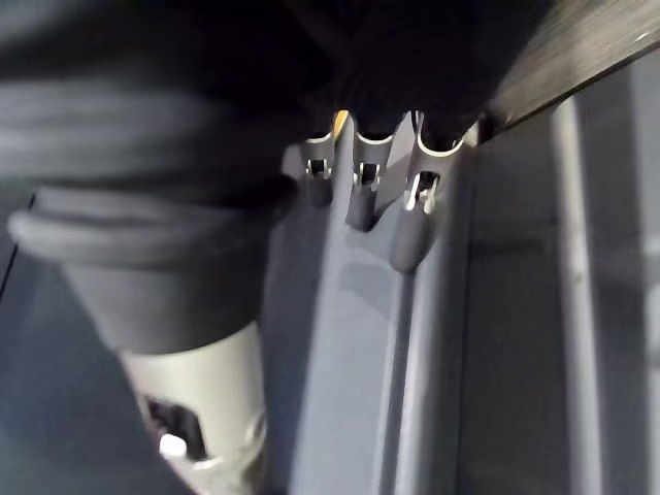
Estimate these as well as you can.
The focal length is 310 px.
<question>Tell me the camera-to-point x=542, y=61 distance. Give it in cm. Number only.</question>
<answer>57.6</answer>
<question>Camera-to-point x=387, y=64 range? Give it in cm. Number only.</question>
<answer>6.1</answer>
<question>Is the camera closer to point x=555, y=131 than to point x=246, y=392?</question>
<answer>No</answer>
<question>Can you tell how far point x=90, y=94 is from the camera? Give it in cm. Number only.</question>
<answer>4.2</answer>
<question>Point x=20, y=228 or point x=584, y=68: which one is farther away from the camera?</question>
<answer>point x=584, y=68</answer>
